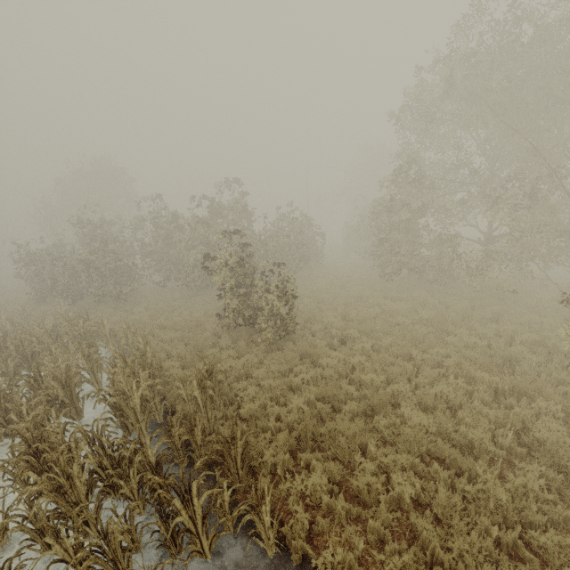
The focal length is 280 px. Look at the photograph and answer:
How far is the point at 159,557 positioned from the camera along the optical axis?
15.3ft

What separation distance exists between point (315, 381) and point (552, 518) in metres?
5.36

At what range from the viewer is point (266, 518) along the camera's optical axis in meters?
4.08

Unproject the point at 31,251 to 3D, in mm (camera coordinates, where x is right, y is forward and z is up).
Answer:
(-18920, 21281, 2494)

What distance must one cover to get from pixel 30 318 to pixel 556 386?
23.7 meters

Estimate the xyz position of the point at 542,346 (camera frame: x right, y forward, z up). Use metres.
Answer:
(8.26, 9.12, -1.98)

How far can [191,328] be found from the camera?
14453mm

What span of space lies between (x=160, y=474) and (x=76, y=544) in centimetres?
135

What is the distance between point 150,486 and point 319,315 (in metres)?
8.66

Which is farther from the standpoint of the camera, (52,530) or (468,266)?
(468,266)

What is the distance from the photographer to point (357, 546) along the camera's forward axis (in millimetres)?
4301

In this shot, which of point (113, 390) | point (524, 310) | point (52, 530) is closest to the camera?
point (52, 530)

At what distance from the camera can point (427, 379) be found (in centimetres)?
781

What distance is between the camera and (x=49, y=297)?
22844 mm

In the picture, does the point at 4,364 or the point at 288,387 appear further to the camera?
the point at 4,364

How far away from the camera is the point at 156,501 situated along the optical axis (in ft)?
18.1

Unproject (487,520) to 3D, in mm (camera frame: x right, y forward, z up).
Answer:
(3030, 4262, -3523)

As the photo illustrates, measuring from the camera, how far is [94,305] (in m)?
19.1

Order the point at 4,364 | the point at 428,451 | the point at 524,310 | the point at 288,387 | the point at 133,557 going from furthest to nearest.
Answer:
1. the point at 524,310
2. the point at 4,364
3. the point at 288,387
4. the point at 428,451
5. the point at 133,557

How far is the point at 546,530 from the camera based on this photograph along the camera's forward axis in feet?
14.4

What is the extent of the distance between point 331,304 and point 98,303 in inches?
622

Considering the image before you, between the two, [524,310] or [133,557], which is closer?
[133,557]

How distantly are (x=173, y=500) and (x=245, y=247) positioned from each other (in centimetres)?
897
